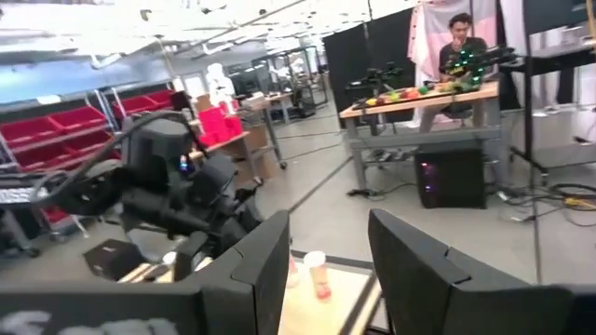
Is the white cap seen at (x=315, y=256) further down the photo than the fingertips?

Yes.

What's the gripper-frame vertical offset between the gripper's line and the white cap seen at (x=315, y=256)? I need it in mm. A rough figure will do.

That's 195 millimeters down, gripper frame.

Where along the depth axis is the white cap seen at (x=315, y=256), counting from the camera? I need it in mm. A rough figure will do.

It's roughly 403 millimeters from the lens.

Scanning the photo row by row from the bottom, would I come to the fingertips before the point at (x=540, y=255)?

No.

